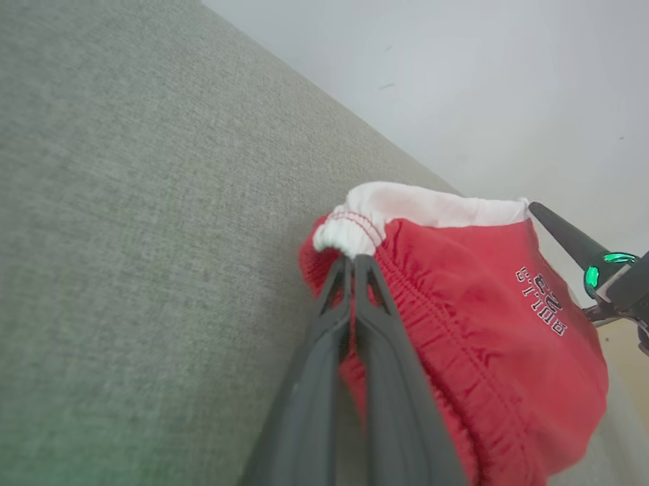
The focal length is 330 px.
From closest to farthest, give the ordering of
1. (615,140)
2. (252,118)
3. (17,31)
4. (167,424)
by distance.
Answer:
1. (167,424)
2. (17,31)
3. (252,118)
4. (615,140)

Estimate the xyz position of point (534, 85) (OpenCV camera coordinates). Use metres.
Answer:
(0.285, -0.215, 0.429)

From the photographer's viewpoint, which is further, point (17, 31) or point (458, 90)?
point (458, 90)

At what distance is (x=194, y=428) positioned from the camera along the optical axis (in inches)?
3.00

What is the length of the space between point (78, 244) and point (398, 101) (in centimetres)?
44.8

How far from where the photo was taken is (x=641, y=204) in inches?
23.22

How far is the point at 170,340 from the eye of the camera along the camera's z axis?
0.083m

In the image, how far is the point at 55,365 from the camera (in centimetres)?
6.7

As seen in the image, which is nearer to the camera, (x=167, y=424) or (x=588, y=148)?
(x=167, y=424)

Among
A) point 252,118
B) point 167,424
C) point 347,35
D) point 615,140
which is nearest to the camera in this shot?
point 167,424

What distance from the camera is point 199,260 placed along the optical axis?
98mm

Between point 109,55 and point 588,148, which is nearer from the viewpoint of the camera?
point 109,55

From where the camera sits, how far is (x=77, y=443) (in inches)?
2.48

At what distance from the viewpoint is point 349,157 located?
0.680 feet

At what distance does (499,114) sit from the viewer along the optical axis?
461mm

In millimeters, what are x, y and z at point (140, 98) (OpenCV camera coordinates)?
(-62, -49, 117)

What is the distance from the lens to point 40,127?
0.090 m

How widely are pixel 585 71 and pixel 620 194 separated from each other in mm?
298

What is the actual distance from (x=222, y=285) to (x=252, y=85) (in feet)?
0.393

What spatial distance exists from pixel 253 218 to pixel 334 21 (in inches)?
14.11

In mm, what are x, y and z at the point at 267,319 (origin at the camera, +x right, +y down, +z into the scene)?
(-17, 24, 103)

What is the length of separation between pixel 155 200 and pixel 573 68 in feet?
1.765

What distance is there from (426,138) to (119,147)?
46.4 centimetres
